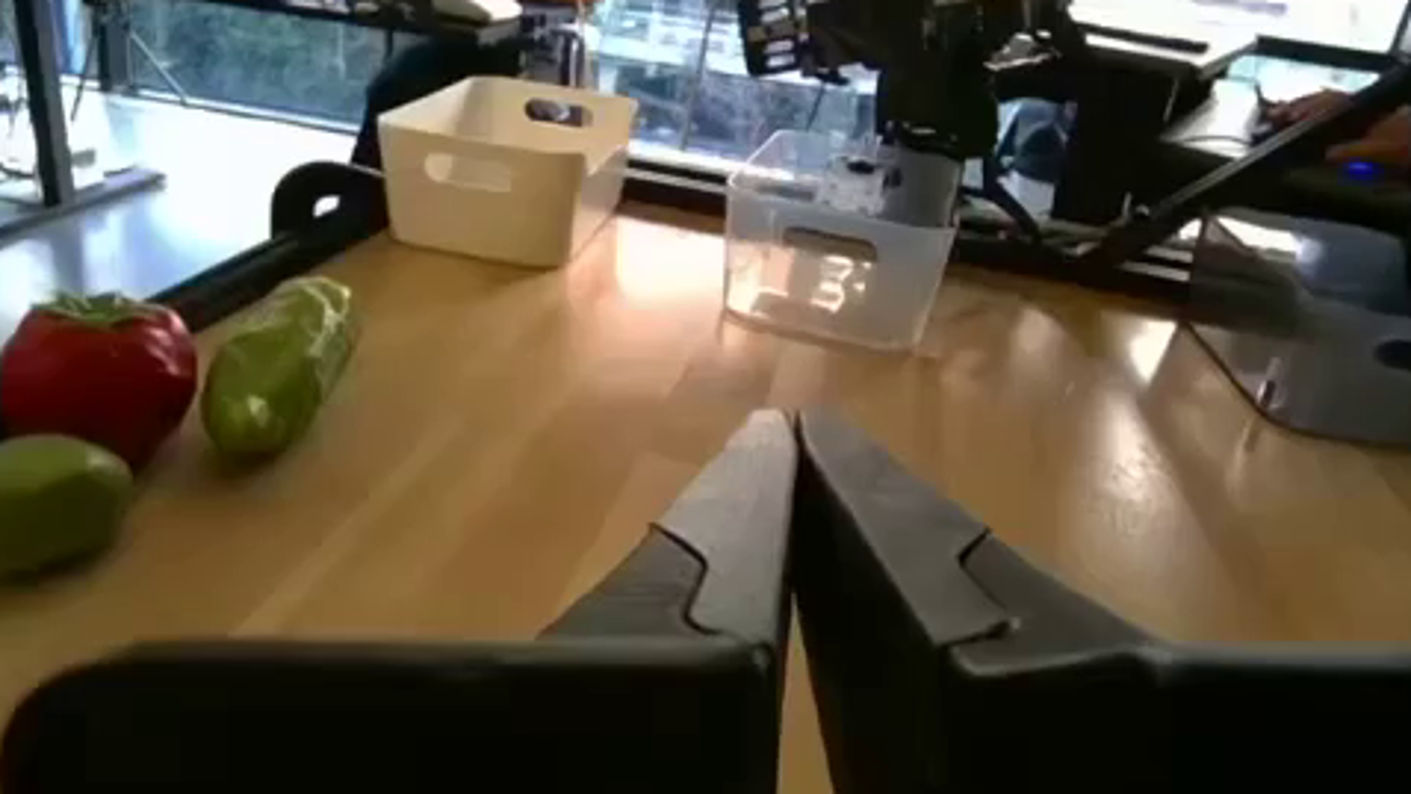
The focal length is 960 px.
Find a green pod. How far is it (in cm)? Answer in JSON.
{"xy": [281, 358], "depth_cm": 39.7}
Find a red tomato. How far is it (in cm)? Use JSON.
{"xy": [98, 349], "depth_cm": 35.5}
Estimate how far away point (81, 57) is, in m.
3.638
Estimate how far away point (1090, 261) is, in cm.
72.6
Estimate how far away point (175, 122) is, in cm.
358.0
